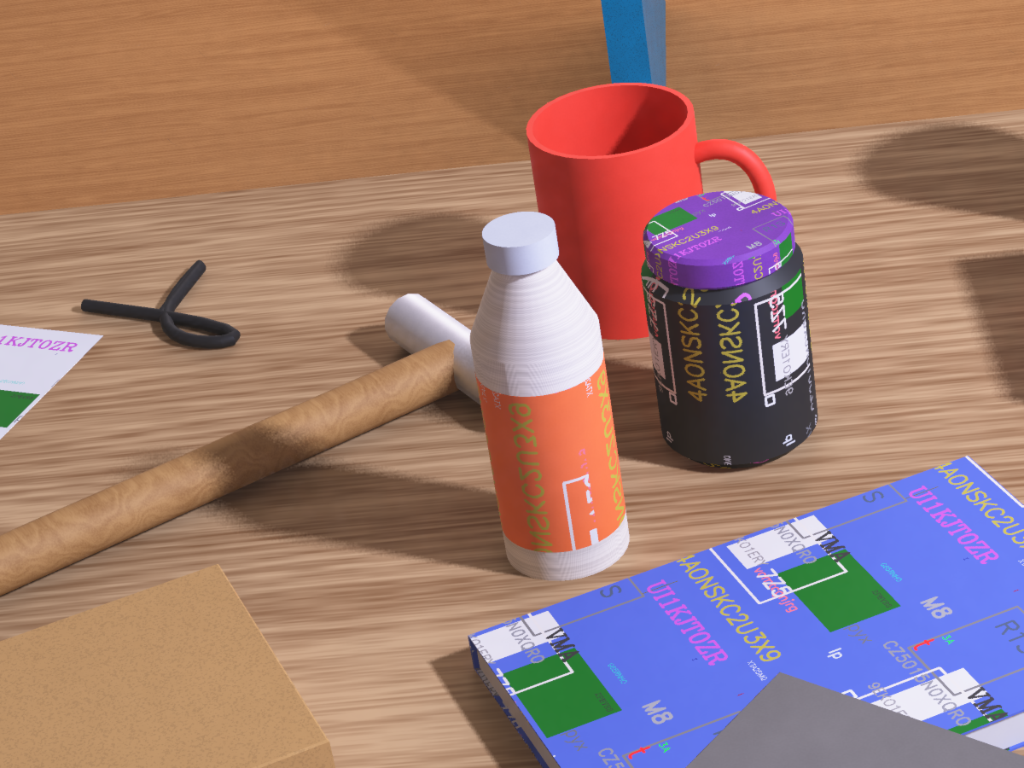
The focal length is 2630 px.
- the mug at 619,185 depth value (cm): 125
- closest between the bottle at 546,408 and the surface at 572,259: bottle at 546,408
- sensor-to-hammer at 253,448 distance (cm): 122
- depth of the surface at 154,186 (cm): 308
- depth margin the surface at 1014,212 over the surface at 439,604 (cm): 22
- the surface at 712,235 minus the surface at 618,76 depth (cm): -164
